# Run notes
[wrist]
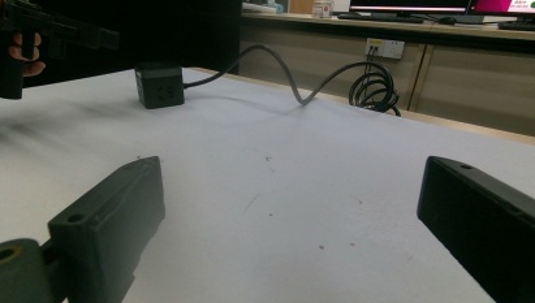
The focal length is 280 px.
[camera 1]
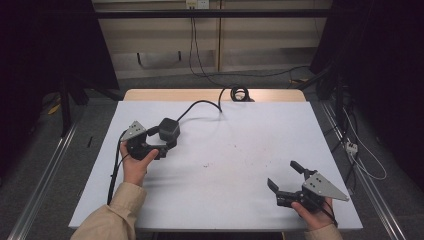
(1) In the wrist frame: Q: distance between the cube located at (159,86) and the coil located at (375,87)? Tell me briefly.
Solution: Roughly 35.7 cm in a straight line.
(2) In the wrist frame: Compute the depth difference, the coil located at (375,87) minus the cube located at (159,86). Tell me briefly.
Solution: The coil located at (375,87) sits 9.2 cm further back.
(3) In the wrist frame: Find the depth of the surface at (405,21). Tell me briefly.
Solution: Roughly 133.3 cm.
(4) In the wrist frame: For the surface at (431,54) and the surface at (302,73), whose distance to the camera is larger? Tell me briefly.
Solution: The surface at (302,73) is the farther one.
